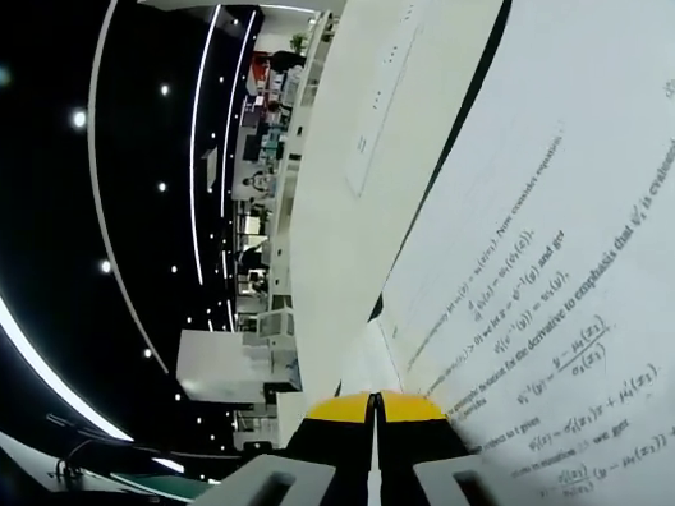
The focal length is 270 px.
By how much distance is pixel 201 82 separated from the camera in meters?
3.613

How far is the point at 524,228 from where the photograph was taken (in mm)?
61

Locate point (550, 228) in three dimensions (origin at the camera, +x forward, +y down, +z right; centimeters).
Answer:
(5.3, -0.8, 5.3)

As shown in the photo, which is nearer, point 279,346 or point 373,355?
point 373,355

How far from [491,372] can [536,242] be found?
0.139ft

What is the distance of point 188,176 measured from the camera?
14.269 ft

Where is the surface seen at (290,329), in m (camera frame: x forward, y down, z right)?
(3.035, 0.875, -0.558)

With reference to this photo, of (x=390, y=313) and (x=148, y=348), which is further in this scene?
(x=148, y=348)

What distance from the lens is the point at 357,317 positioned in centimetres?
23.1

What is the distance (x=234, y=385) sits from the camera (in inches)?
148.23

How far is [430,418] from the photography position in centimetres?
7.9

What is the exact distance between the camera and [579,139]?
0.042 m

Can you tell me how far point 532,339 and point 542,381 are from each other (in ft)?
0.040

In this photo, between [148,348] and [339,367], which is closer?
[339,367]

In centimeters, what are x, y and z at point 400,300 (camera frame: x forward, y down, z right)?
(13.2, 2.4, 3.2)

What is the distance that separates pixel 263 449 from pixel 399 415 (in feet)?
1.539

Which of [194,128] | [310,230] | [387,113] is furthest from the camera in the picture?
[194,128]

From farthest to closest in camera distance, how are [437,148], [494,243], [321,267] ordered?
[321,267], [437,148], [494,243]

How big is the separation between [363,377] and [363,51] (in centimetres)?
37.6

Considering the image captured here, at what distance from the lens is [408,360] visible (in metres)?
0.119

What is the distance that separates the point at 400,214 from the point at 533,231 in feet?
0.356

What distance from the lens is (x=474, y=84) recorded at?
9.6 cm

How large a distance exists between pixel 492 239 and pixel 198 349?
4835 millimetres
